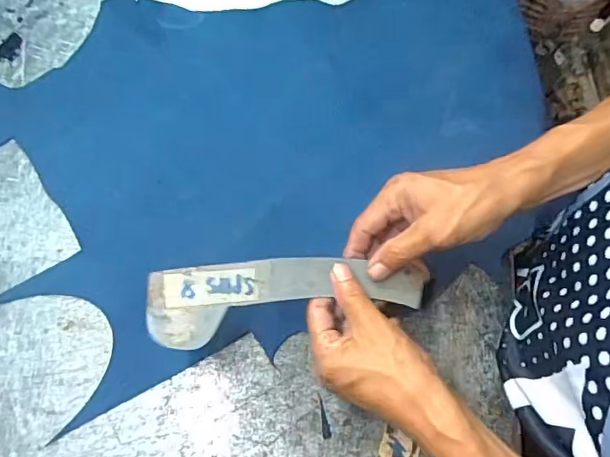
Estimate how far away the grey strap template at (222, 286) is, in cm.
37.1
